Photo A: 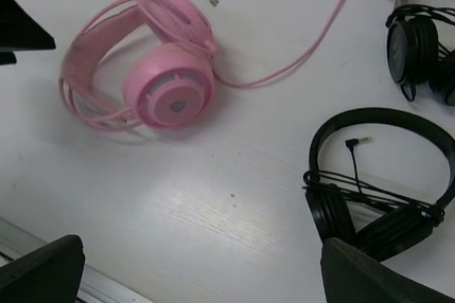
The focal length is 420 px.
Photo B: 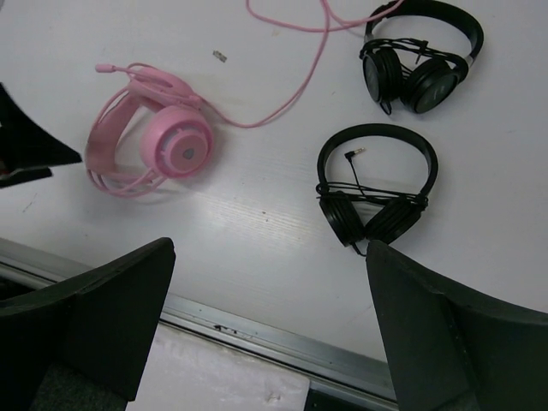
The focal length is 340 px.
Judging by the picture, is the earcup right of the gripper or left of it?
left
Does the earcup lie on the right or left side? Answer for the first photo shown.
right
